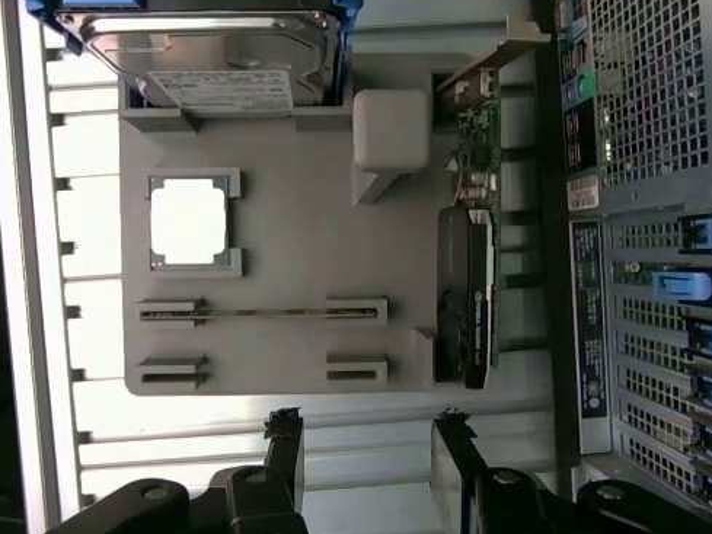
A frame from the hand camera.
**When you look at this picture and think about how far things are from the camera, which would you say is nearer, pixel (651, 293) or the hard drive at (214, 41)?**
The hard drive at (214, 41) is nearer the lens.

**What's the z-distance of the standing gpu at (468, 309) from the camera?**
About 282 mm from the camera.

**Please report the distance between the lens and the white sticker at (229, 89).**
The depth is 279 mm.

